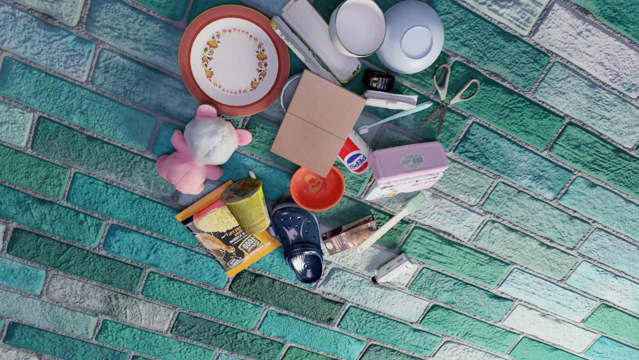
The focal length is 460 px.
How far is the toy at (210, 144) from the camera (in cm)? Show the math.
Edge pixels: (230, 121), (173, 185)
True span across the view ≈ 18.9 cm
Span in pixels = √((230 - 173)² + (185 - 121)²) = 86 px
Distance from the camera = focal length · true span / span in pixels = 460 · 18.9 / 86 = 101.1 cm
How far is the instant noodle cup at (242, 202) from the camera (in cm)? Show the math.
Edge pixels: (234, 182), (266, 228)
True span across the view ≈ 13.1 cm
Span in pixels = √((266 - 234)² + (228 - 182)²) = 56 px
Distance from the camera = focal length · true span / span in pixels = 460 · 13.1 / 56 = 107.6 cm
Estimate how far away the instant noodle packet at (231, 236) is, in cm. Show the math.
Edge pixels: (202, 197), (253, 263)
True span across the view ≈ 20.5 cm
Span in pixels = √((253 - 202)² + (263 - 197)²) = 83 px
Distance from the camera = focal length · true span / span in pixels = 460 · 20.5 / 83 = 113.6 cm
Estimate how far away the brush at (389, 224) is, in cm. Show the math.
Edge pixels: (360, 252), (423, 195)
True span across the view ≈ 21.4 cm
Span in pixels = √((423 - 360)² + (252 - 195)²) = 85 px
Distance from the camera = focal length · true span / span in pixels = 460 · 21.4 / 85 = 115.8 cm
